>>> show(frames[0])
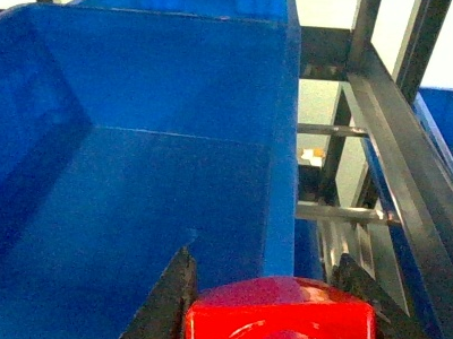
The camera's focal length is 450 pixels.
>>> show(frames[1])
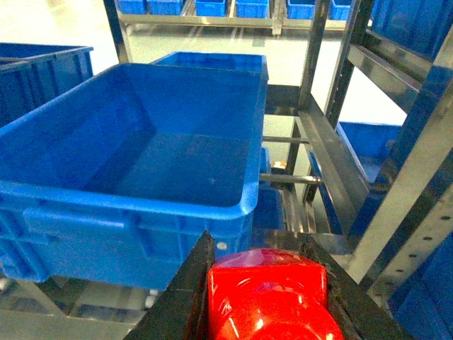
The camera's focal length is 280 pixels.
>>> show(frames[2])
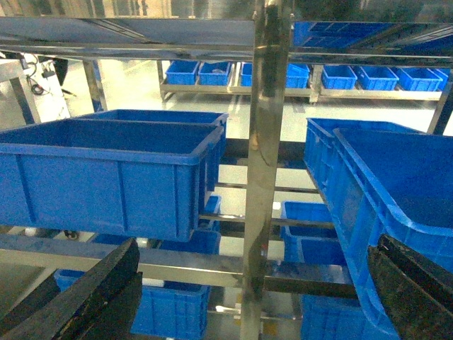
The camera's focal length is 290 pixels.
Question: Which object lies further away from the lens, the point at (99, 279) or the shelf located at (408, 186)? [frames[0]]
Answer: the shelf located at (408, 186)

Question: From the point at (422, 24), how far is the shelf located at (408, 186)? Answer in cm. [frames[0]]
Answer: ~40.3 cm

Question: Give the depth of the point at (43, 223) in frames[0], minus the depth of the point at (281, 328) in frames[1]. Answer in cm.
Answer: 41.1 cm

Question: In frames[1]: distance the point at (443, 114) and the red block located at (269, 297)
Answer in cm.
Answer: ~28.8 cm

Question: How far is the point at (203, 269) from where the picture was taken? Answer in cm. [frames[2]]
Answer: ~48.7 cm

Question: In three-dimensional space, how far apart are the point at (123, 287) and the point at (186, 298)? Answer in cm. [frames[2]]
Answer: ~71.0 cm

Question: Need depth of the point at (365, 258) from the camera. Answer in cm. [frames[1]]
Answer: ~43.2 cm

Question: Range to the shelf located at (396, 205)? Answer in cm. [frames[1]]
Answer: ~34.8 cm

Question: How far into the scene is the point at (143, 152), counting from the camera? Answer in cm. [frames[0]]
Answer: ~56.8 cm

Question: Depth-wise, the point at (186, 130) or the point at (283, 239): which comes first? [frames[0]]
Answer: the point at (283, 239)

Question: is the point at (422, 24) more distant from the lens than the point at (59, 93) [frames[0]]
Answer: yes

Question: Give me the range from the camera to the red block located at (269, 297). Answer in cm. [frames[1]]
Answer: ~6.6 cm

